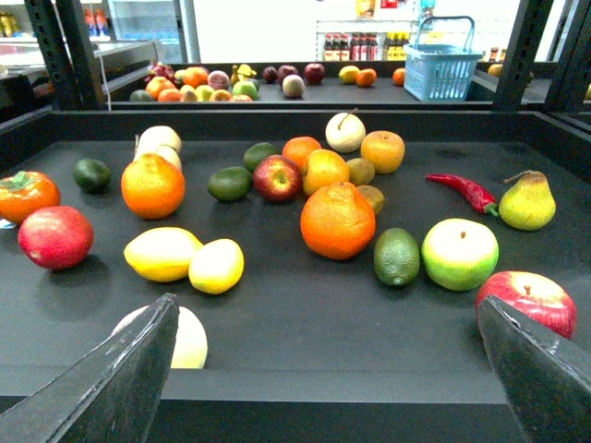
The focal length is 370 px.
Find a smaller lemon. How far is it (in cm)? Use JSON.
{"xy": [217, 266], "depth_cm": 43.3}
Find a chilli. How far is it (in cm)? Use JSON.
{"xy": [466, 189], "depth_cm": 66.5}
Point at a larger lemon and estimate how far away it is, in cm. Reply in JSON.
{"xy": [163, 254], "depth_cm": 44.1}
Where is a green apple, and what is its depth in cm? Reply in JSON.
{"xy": [459, 254], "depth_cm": 42.6}
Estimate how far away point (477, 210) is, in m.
0.626
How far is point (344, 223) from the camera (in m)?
0.483
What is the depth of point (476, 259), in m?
0.421
